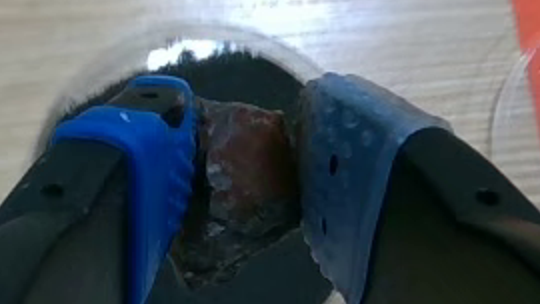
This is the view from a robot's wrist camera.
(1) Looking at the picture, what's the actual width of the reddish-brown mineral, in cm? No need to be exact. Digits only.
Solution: 2
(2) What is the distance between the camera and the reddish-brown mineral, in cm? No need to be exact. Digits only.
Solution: 15
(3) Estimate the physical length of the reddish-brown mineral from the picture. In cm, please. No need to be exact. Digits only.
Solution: 3
